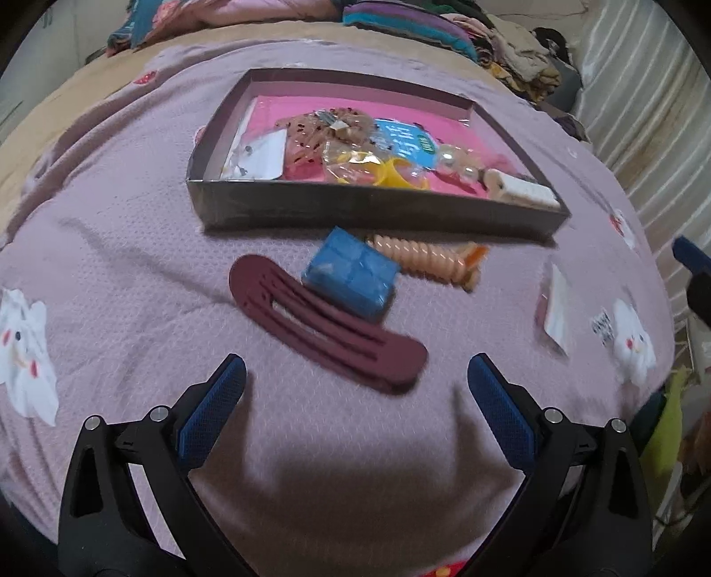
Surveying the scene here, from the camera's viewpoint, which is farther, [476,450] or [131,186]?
[131,186]

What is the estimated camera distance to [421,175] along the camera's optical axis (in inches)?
7.77

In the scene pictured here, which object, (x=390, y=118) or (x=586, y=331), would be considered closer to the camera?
(x=586, y=331)

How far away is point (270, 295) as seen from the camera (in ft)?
0.450

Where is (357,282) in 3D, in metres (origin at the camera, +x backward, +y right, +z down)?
(-0.133, 0.001, -0.001)

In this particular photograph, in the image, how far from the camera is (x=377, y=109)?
27.8cm

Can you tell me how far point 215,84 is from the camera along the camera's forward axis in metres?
0.247

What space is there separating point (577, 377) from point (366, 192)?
0.675 ft

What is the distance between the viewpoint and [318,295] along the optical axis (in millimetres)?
142

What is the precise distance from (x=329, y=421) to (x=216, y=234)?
0.409 feet

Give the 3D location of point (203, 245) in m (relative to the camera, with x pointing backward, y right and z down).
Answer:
(-0.146, -0.091, -0.023)

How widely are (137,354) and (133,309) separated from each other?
0.087 feet

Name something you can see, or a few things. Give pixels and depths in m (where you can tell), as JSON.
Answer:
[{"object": "peach spiral hair tie", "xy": [427, 260]}, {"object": "blue square box", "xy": [351, 280], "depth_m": 0.133}, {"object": "long maroon plastic hair clip", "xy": [320, 320], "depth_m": 0.135}]

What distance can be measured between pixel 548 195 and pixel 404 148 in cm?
14.2

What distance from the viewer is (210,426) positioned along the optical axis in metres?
0.074

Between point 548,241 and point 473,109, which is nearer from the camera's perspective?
point 548,241

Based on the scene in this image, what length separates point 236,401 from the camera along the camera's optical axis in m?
0.100

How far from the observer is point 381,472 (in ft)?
0.348
